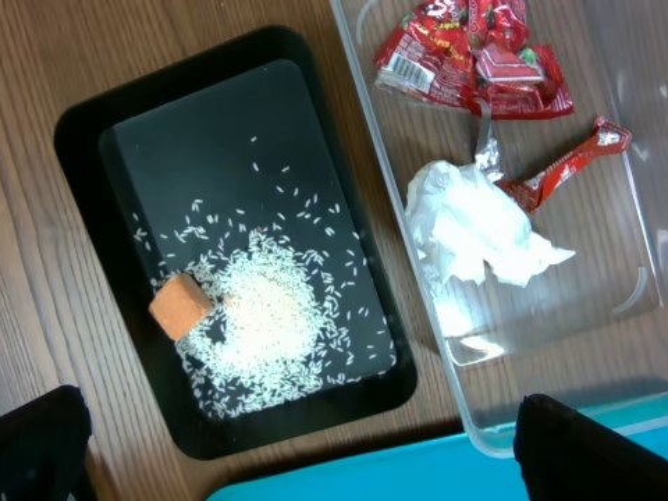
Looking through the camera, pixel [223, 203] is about 33.5 cm away.
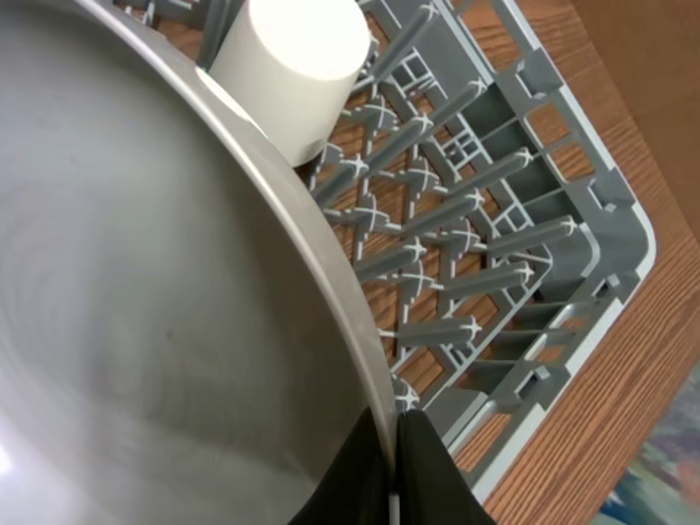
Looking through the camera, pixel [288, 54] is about 21.2 cm away.
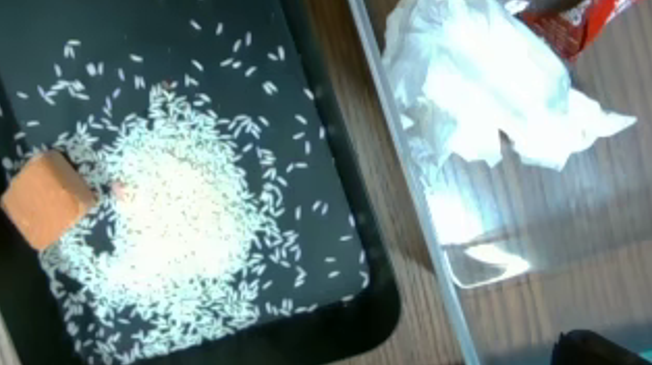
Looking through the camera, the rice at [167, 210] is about 34.4 cm away.
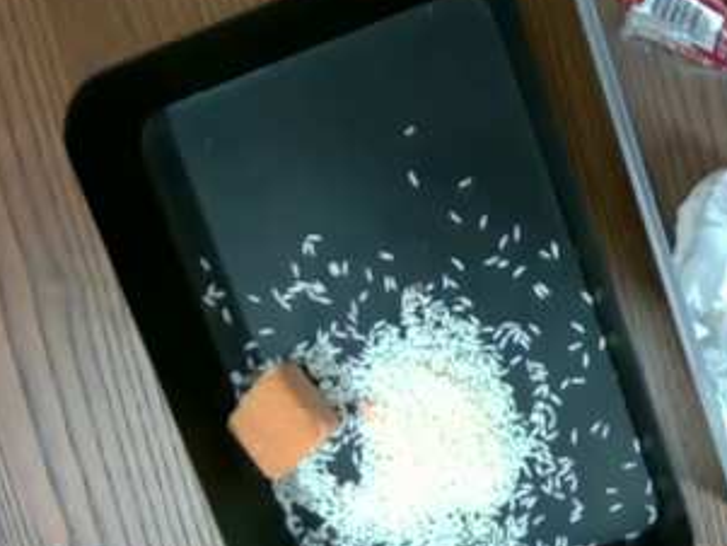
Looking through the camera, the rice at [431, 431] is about 34.6 cm away.
